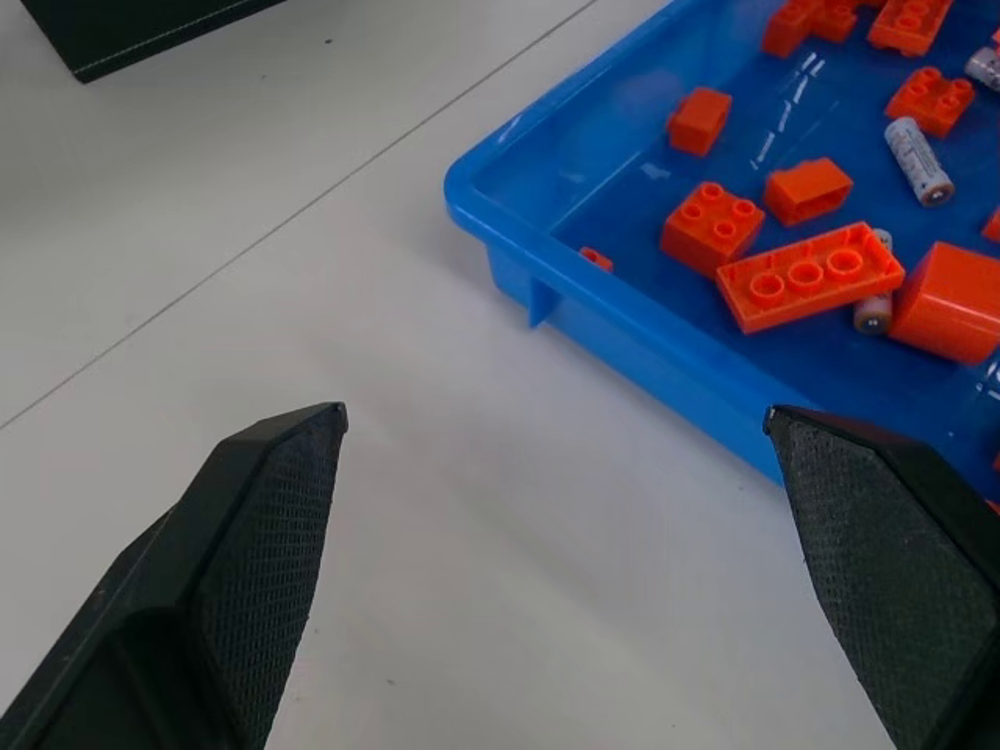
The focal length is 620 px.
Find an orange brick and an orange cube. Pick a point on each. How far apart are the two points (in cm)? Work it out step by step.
Orange brick: pixel (713, 227), depth ≈ 24.6 cm
Orange cube: pixel (949, 300), depth ≈ 21.1 cm
Difference in the image plane ≈ 7.8 cm
Depth difference = 24.6 − 21.1 = 3.5 cm
Straight-line distance = √(difference in the image plane² + depth difference²) = √(7.8² + 3.5²) = 8.5 cm
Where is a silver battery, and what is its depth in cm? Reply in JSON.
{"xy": [985, 63], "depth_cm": 30.1}
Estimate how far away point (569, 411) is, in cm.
23.5
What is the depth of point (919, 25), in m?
0.32
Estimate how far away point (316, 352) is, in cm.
25.2
